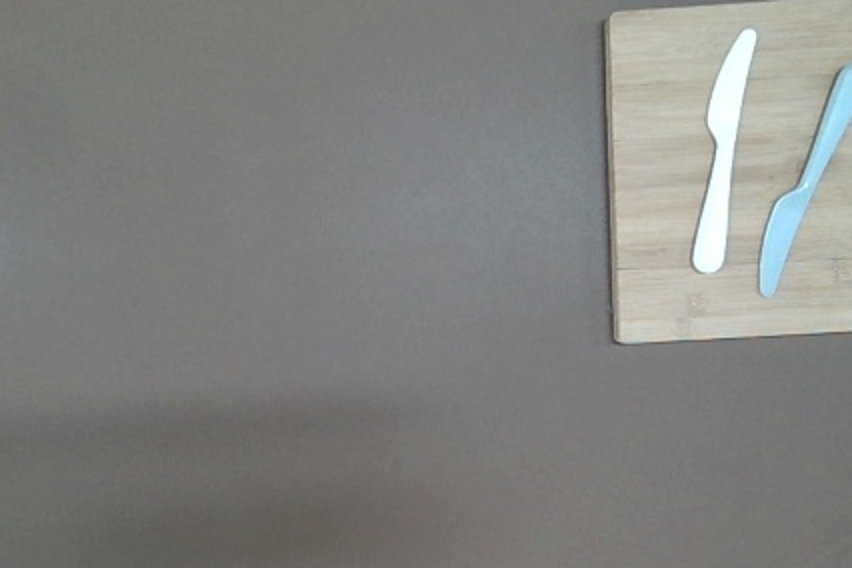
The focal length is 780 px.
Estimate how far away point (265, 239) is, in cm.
58.7
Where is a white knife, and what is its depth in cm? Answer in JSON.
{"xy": [731, 81], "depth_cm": 55.0}
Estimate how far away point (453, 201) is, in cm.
58.1
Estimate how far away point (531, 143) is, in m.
0.574
